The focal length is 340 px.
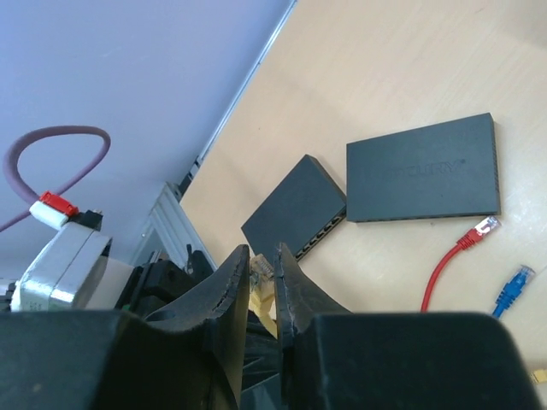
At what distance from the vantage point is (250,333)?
0.217 m

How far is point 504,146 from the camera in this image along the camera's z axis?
33.2 centimetres

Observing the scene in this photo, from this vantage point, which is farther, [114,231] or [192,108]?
[114,231]

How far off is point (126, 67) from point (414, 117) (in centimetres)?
44.5

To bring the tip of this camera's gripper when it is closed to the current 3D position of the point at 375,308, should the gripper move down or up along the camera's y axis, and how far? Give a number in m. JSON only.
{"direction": "down", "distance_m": 0.100}

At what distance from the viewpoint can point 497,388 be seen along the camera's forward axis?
29 millimetres

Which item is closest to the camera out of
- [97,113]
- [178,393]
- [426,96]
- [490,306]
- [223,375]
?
[178,393]

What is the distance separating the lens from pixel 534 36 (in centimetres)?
32.9

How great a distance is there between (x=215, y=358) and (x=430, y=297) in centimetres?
35.1

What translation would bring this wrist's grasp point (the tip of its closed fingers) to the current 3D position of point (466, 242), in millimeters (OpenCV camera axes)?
(196, 15, 186)

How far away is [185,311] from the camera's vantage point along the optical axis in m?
0.077

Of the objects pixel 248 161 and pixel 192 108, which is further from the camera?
pixel 192 108

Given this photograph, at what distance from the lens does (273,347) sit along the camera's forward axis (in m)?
0.218

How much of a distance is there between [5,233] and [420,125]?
715 millimetres

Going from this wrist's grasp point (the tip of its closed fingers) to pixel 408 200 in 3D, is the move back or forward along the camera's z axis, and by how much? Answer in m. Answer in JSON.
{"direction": "forward", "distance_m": 0.214}

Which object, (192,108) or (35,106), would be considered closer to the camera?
(35,106)

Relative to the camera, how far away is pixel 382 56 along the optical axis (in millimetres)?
436

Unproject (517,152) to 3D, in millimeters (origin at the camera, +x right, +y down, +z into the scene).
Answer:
(235, -54, 324)

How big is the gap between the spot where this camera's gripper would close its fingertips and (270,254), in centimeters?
33.5

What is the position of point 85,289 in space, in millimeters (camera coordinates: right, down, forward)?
(-93, 40, 164)

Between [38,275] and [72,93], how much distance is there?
0.475 metres

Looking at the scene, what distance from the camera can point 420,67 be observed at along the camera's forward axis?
400 millimetres

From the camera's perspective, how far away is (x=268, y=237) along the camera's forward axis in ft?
1.601

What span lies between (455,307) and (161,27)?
56.1 centimetres

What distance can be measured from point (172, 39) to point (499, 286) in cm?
56.5

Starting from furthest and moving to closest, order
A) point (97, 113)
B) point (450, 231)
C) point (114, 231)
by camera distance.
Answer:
point (114, 231), point (97, 113), point (450, 231)

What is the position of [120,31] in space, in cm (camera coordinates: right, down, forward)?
(-23.3, -26.5, 50.1)
